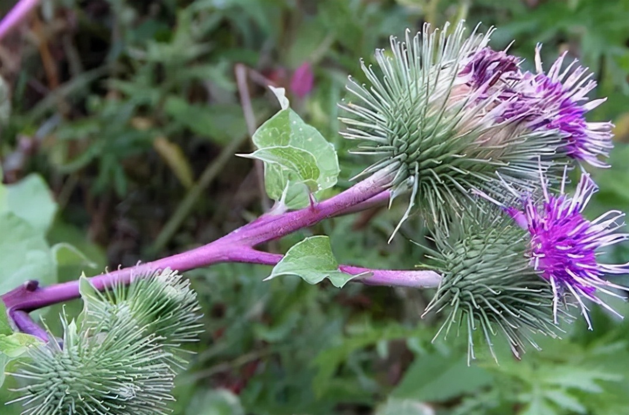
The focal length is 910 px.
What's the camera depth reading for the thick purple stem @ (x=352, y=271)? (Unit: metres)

0.17

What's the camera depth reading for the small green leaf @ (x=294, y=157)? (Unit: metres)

0.17

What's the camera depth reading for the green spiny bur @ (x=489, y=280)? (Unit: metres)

0.17

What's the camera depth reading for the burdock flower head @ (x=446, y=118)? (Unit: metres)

0.17

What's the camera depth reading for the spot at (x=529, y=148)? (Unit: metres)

0.17

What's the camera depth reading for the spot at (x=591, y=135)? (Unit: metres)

0.18

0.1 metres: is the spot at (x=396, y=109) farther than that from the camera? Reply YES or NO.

YES

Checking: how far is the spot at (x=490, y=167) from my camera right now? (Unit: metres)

0.17

